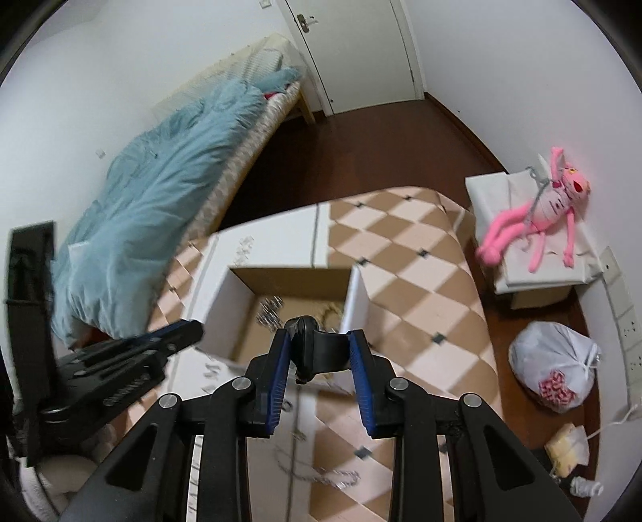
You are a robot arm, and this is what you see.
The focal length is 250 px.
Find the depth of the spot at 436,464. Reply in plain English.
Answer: Roughly 4.1 centimetres.
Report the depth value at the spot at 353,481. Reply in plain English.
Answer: I'd say 18.1 centimetres.
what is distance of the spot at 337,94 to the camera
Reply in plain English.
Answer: The camera is 175.4 centimetres from the spot at 337,94.
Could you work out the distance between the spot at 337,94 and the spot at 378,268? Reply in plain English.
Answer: About 212.1 centimetres apart.
